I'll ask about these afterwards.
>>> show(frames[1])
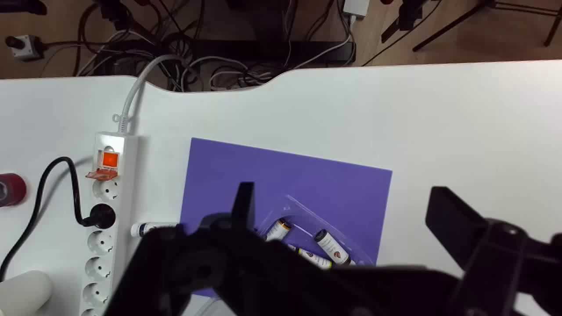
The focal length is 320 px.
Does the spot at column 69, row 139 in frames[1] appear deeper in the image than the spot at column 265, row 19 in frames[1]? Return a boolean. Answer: False
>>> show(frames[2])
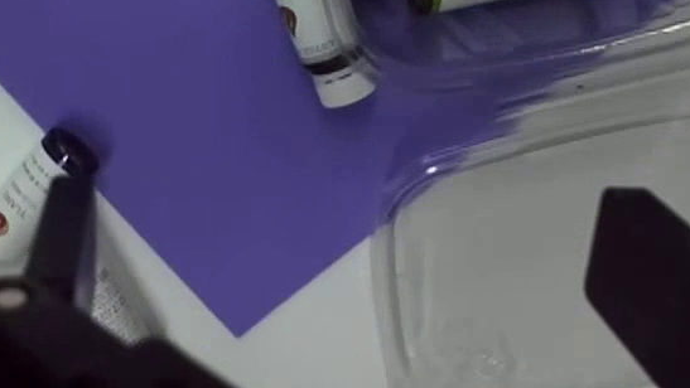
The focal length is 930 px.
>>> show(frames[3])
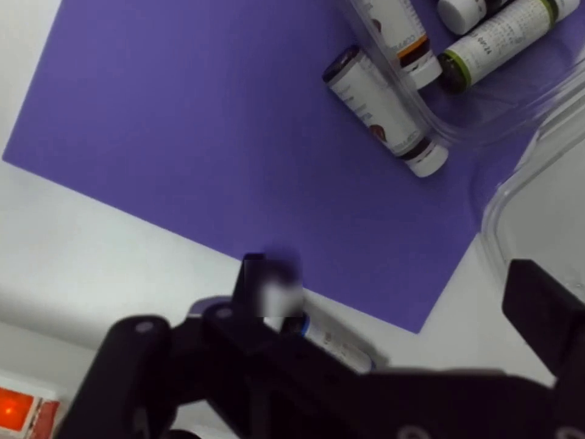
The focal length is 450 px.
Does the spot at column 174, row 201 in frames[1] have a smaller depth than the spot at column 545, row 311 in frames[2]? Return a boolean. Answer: False
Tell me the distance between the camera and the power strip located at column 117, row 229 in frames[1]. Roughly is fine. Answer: 494 mm.
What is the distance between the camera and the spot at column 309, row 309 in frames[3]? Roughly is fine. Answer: 276 mm.
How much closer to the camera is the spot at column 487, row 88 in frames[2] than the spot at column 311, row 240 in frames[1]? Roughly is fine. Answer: 143 mm.
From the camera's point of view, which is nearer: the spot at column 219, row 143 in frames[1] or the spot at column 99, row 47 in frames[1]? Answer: The spot at column 219, row 143 in frames[1].
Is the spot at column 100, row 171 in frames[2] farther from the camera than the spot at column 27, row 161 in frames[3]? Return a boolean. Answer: True
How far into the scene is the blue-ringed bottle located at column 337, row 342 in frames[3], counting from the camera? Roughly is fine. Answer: 268 mm.
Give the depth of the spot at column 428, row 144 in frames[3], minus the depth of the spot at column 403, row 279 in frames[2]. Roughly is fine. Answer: -161 mm.
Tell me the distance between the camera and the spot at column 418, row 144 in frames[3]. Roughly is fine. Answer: 235 mm.
